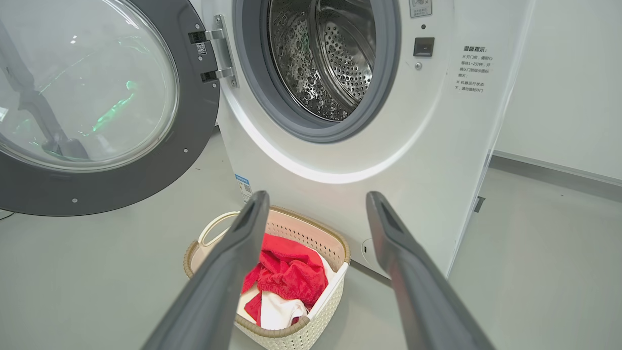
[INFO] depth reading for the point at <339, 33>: 72.9 centimeters.
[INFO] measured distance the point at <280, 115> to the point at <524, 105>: 70.4 centimeters.
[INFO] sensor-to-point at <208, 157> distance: 115.3 centimeters.
